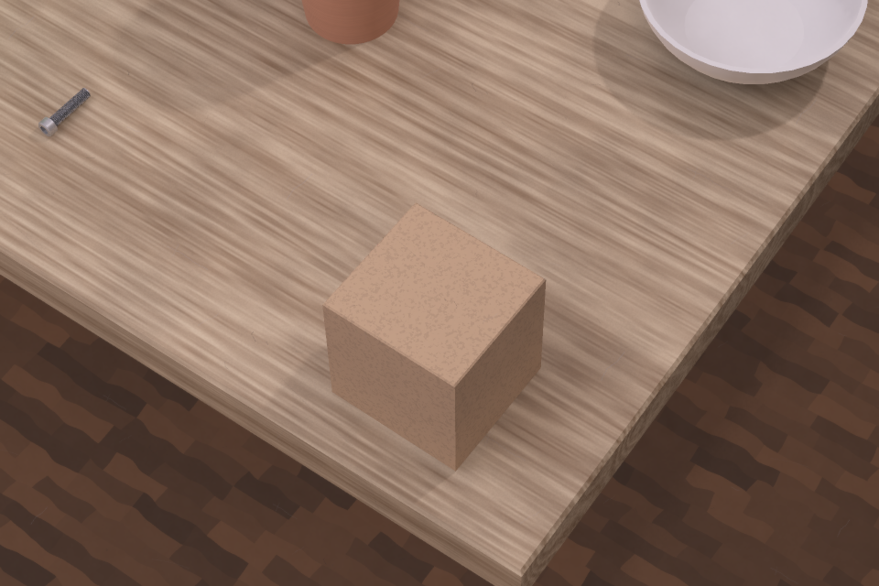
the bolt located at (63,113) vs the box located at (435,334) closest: The box.
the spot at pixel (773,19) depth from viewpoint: 41.5 inches.
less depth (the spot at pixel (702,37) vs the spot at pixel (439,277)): The spot at pixel (439,277).
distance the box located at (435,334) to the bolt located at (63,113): 10.7 inches.
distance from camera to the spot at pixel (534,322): 35.2 inches.
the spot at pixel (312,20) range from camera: 41.3 inches.
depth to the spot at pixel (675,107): 40.4 inches.
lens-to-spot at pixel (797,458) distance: 67.7 inches.
